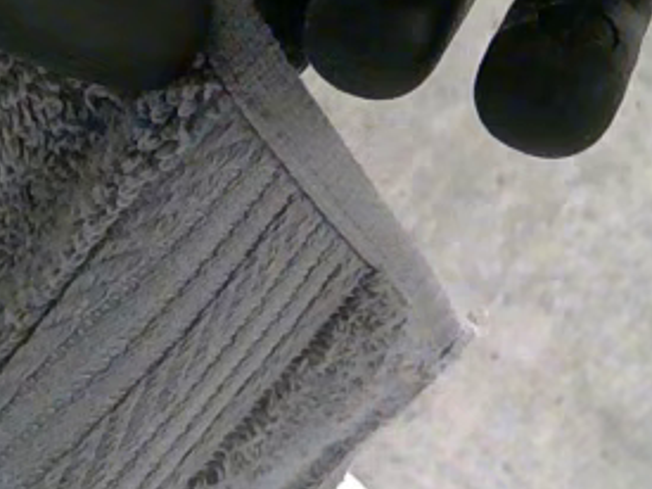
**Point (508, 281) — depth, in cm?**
68.8cm

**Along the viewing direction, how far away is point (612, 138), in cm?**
66.4cm

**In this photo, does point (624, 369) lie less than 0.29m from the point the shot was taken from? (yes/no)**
No

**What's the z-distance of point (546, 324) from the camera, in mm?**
680mm

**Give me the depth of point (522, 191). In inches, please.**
27.0in

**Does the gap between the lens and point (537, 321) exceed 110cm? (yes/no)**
No

